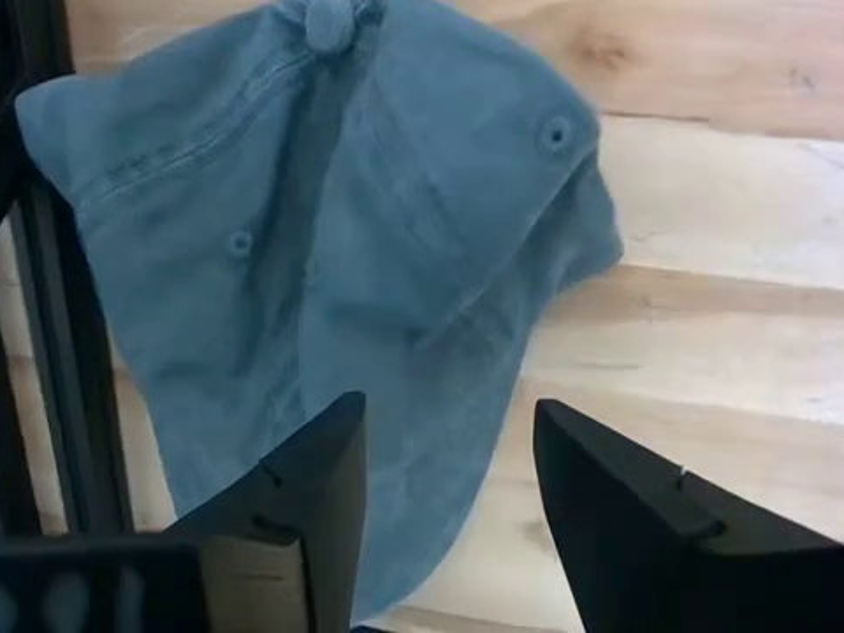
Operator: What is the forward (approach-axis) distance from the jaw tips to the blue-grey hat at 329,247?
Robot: 6.4 cm
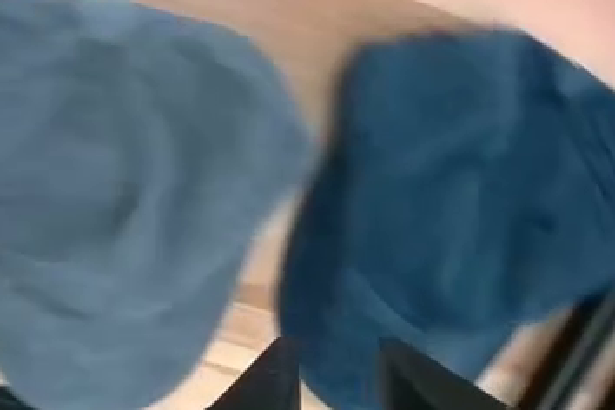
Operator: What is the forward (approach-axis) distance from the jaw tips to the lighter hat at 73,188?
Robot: 16.0 cm
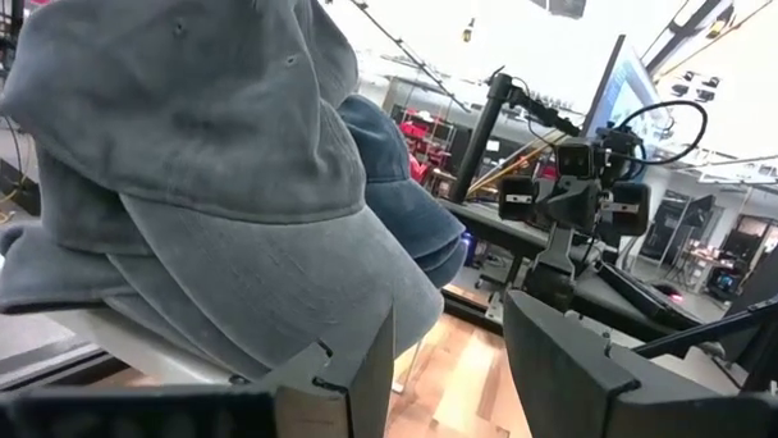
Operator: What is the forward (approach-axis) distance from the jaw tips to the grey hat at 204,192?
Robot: 8.4 cm
